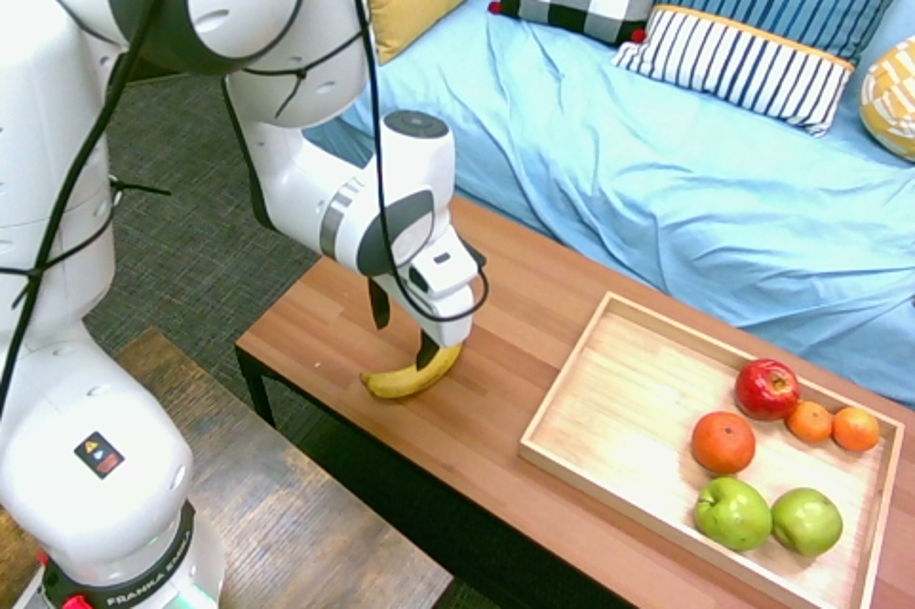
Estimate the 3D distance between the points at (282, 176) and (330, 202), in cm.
5.7
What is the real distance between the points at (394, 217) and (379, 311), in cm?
30.5
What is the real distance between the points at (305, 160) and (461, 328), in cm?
26.8
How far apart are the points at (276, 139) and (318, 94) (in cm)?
16.7
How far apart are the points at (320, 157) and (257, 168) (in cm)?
6.9
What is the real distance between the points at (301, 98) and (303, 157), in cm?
22.3
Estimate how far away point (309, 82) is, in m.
0.550
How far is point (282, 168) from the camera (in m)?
0.759
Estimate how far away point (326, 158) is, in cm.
79.9
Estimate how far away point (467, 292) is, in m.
0.868
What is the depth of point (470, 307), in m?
0.876
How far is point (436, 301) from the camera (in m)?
0.854
